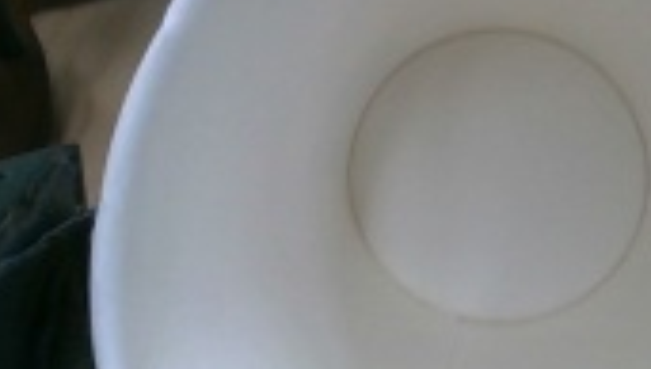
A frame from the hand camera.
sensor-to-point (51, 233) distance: 8.0 centimetres.
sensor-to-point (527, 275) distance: 11.2 centimetres.
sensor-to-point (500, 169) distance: 11.1 centimetres.
